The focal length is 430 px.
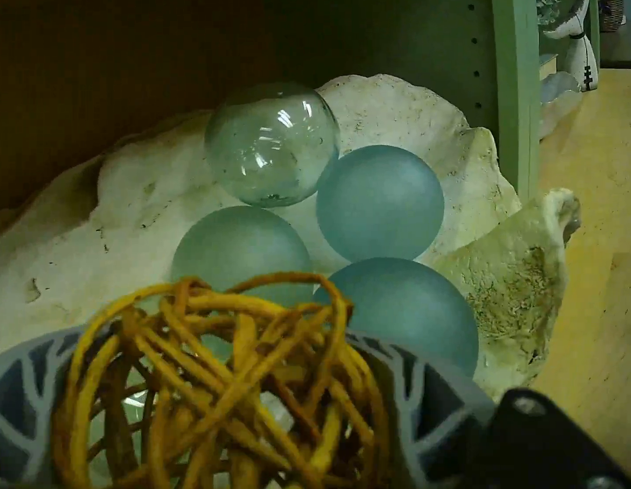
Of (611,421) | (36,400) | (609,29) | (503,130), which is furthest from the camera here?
(609,29)

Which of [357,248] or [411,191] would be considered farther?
[357,248]

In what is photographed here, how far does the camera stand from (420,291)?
21.4cm

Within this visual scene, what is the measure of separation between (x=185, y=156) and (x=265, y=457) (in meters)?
0.292

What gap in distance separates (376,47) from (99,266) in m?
0.367

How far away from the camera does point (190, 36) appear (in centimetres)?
43.3

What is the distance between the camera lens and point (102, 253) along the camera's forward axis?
0.300 metres

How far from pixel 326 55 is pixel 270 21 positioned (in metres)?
0.094

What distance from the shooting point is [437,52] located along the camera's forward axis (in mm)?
429

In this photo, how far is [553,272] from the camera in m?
0.224

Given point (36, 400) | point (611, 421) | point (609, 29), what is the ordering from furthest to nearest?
1. point (609, 29)
2. point (611, 421)
3. point (36, 400)

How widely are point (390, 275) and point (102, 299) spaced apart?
0.212m

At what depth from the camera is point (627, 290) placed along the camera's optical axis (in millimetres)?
398

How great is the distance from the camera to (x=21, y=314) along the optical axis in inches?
10.14

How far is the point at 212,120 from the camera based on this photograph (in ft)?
0.989

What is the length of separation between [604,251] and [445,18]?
0.287 metres

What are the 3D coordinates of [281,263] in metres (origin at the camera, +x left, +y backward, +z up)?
(0.021, -0.289, -0.014)

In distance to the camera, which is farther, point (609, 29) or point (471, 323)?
point (609, 29)

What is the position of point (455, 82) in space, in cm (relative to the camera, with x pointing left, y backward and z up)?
(-14.4, -43.4, 16.0)

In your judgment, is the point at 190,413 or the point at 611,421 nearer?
the point at 190,413

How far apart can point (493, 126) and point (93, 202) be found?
0.377m

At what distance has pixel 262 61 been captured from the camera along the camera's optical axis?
0.528m

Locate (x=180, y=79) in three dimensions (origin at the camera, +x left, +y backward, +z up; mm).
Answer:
(141, -435, 180)
